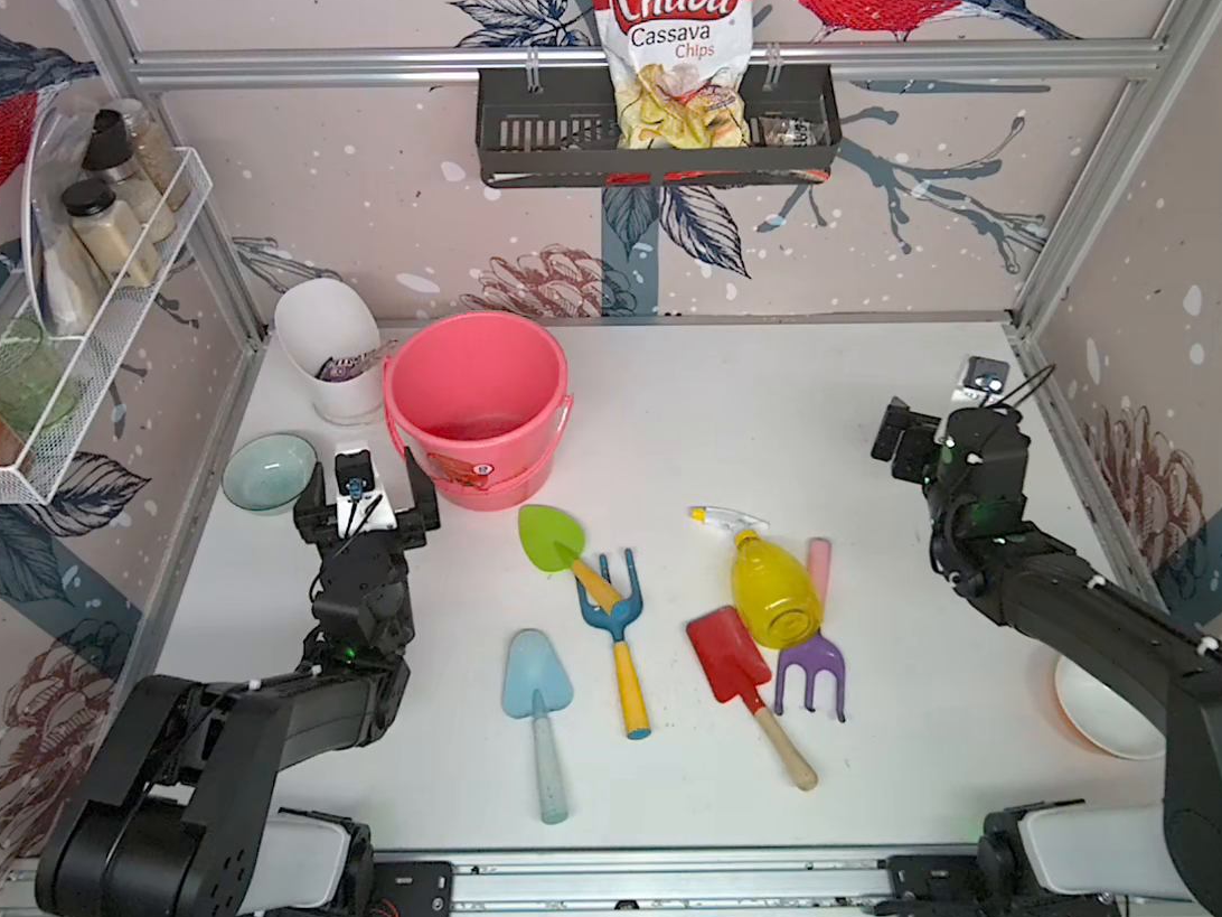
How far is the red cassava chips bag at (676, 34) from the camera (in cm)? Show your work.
Physical size ≈ 15.7 cm
Endpoints: (601, 36), (752, 31)
Size in the image = √((752 - 601)² + (36 - 31)²) = 151 px
Focal length ≈ 810 px
Depth = focal length · physical size / size in the image = 810 · 15.7 / 151 = 84.2 cm
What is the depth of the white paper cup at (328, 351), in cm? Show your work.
Physical size ≈ 19.9 cm
Endpoints: (328, 278), (328, 424)
Size in the image = 424 - 278 = 146 px
Depth = focal length · physical size / size in the image = 810 · 19.9 / 146 = 110.4 cm
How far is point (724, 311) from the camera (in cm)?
127.2
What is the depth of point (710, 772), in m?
0.825
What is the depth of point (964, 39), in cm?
96.9
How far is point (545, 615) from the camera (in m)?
0.938
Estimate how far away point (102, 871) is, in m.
0.420
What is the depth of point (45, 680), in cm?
82.8
